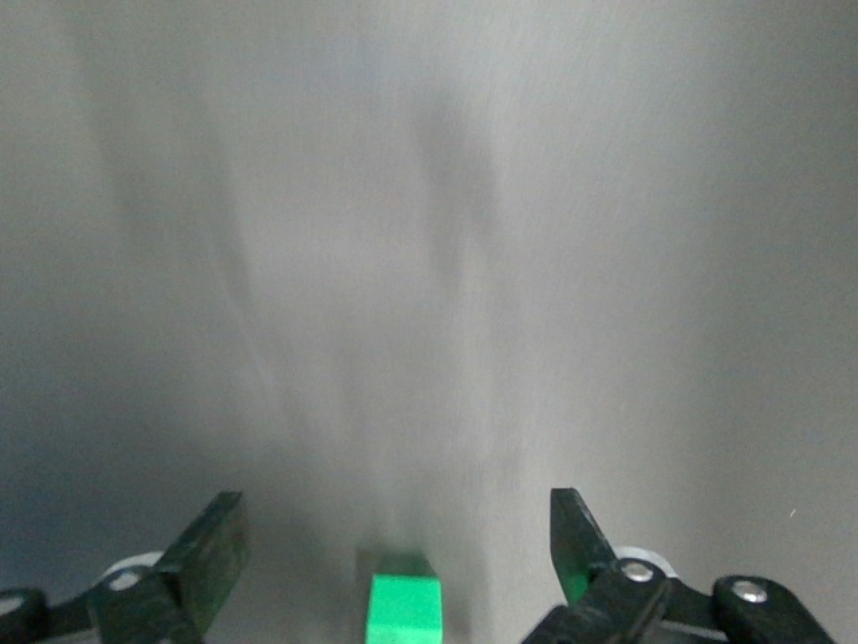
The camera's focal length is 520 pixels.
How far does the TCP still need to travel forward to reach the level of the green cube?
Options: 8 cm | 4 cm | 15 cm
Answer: 8 cm
